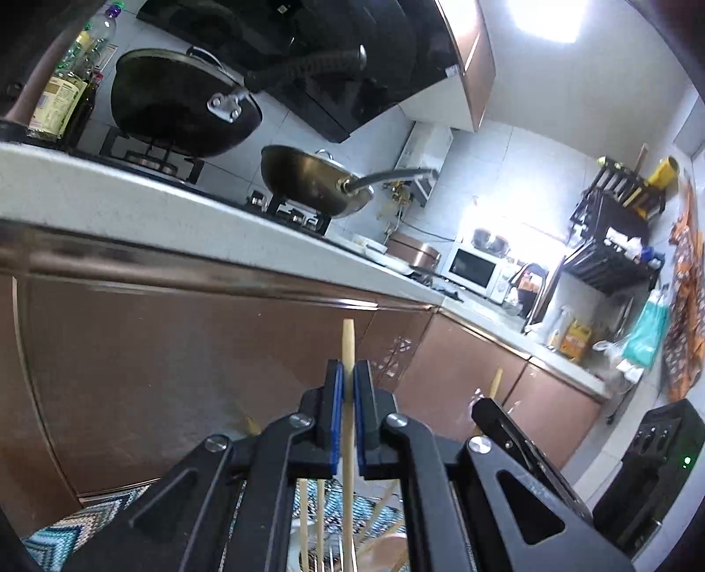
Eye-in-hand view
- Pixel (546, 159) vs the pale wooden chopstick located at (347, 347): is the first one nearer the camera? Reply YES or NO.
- NO
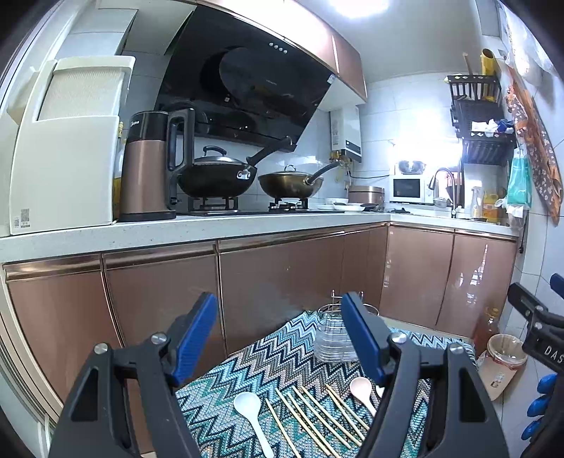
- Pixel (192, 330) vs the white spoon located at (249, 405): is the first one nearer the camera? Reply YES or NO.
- YES
